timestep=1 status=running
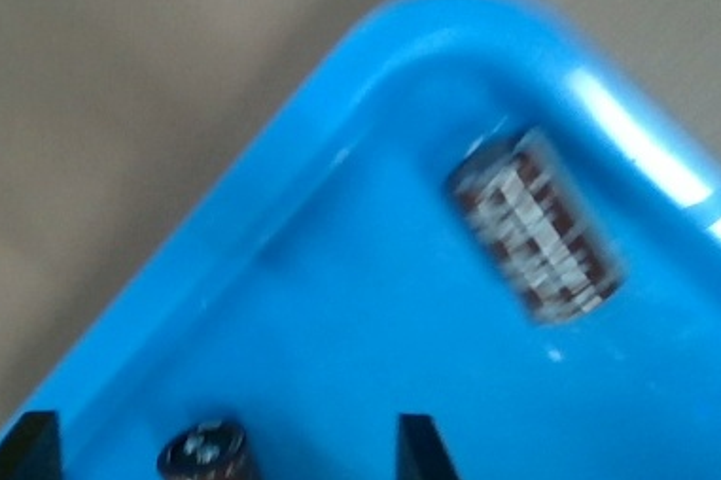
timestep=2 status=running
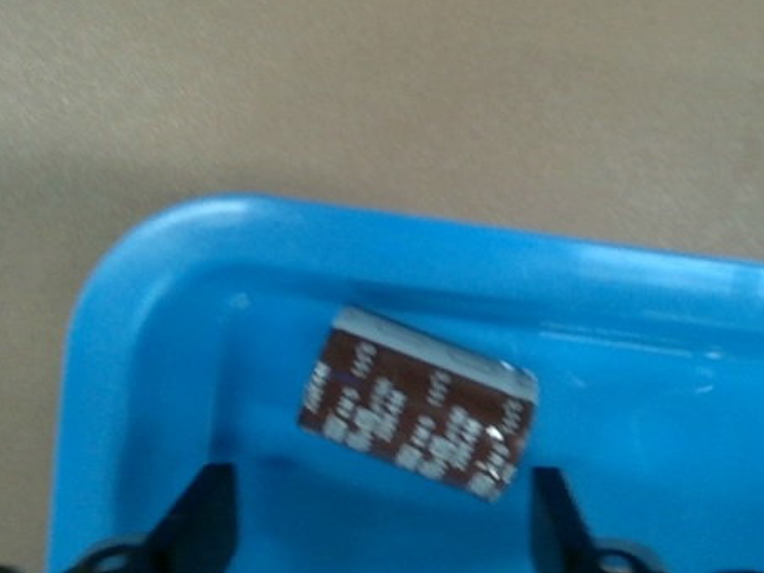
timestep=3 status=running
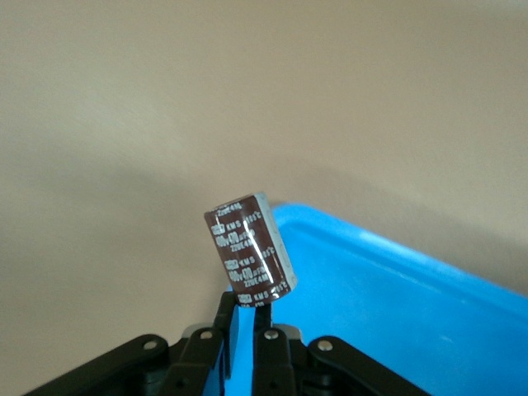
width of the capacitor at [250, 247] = 27 millimetres
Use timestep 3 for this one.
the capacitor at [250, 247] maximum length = 44 millimetres
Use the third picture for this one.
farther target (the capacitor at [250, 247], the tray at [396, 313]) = the tray
